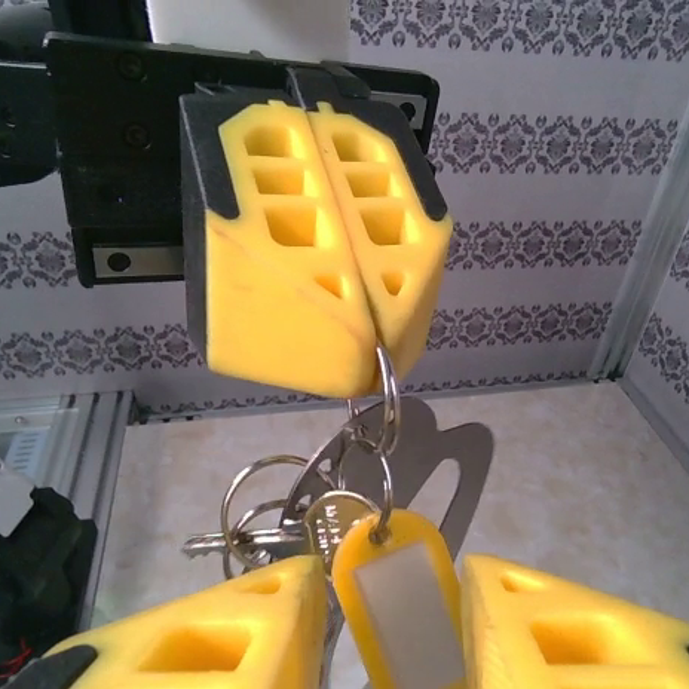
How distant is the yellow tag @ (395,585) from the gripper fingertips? 0.010 metres
